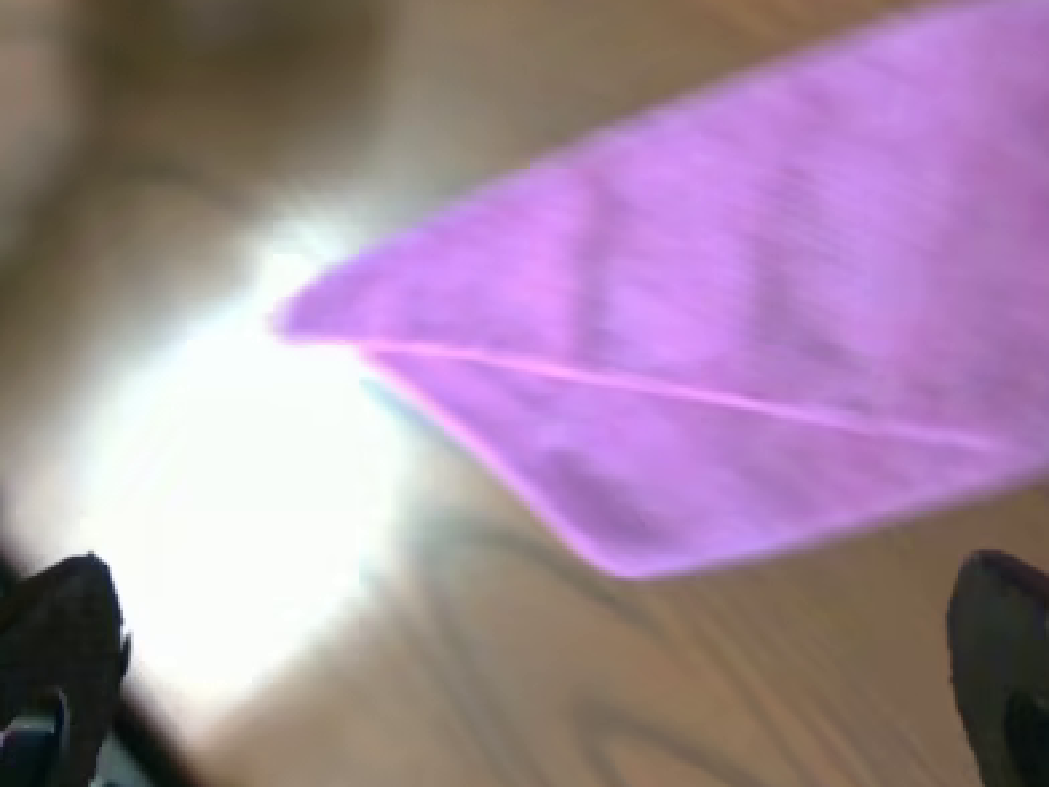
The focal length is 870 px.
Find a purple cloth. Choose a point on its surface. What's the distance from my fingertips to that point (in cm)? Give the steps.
Where the fingertips would meet: pixel (520, 622), depth ≈ 9.5 cm
Purple cloth: pixel (825, 303), depth ≈ 32.3 cm
Forward = object depth - fingertip depth = 32.3 - 9.5 = 22.8 cm
Right of the fingertips ≈ 11.3 cm
Down from the fingertips ≈ -3.5 cm
Total distance = √(forward² + right² + down²) = √(22.8² + 11.3² + (-3.5)²) = 25.7 cm
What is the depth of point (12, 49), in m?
0.379
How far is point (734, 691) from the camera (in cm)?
33.8
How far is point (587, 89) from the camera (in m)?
0.335
